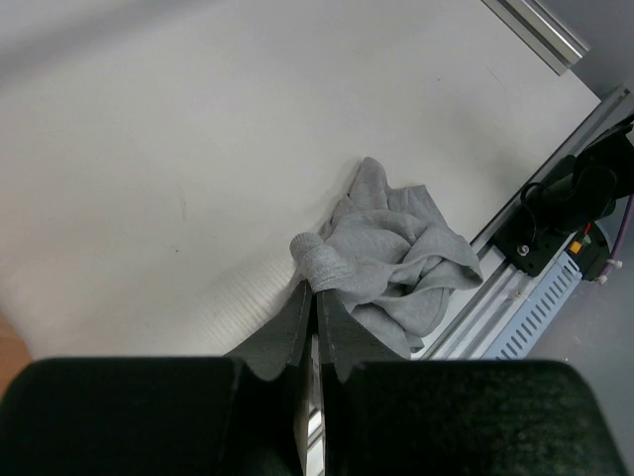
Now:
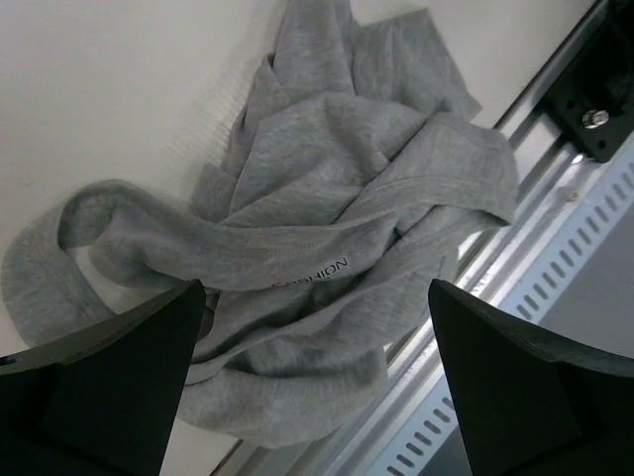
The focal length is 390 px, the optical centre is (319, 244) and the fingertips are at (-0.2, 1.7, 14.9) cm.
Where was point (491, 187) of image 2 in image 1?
[468, 257]
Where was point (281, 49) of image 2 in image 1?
[354, 190]
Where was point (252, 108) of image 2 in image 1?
[337, 214]
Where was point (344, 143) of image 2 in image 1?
[389, 229]
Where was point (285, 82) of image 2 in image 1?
[355, 203]
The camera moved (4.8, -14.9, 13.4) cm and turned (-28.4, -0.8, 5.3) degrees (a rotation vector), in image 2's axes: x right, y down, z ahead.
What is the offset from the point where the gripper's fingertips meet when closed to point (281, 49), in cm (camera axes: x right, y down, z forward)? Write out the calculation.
Same point in image 1: (354, 190)
Lens distortion: small
With the camera's turn undone = (354, 190) rotated by (28.4, 0.8, -5.3) degrees = (351, -47)
Shift in y = -47 − 49 = -96 px
Pixels from centre = -47 − 244 = -291 px
Depth = (focal length × move down − pixels from centre × move ahead) / shift = (390 × (-14.9) − (-291) × 13.4) / (-96) = (-5811 − (-3899.4)) / (-96) = -1911.6 / (-96) = 19.9 cm
Right of the camera = (x − centre x) × depth / focal length = (281 − 319) × 19.9 / 390 = -1.9 cm
Down from the camera = (y − centre y) × depth / focal length = (49 − 244) × 19.9 / 390 = -9.9 cm
From the fingertips = (right, down, depth) − fingertips = (-1.9, -9.9, 19.9) − (-0.2, 1.7, 14.9) = (-1.7, -11.6, 5.0) cm
Is that point where the fingertips would close? no
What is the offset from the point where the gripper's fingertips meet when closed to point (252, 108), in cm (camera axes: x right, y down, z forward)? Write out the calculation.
Same point in image 1: (337, 214)
Lens distortion: small
With the camera's turn undone = (337, 214) rotated by (28.4, 0.8, -5.3) degrees = (333, -9)
Shift in y = -9 − 108 = -117 px
Pixels from centre = -9 − 244 = -253 px
Depth = (focal length × move down − pixels from centre × move ahead) / shift = (390 × (-14.9) − (-253) × 13.4) / (-117) = (-5811 − (-3390.2)) / (-117) = -2420.8 / (-117) = 20.7 cm
Right of the camera = (x − centre x) × depth / focal length = (252 − 319) × 20.7 / 390 = -3.6 cm
Down from the camera = (y − centre y) × depth / focal length = (108 − 244) × 20.7 / 390 = -7.2 cm
From the fingertips = (right, down, depth) − fingertips = (-3.6, -7.2, 20.7) − (-0.2, 1.7, 14.9) = (-3.4, -8.9, 5.8) cm
Is that point where the fingertips would close? no
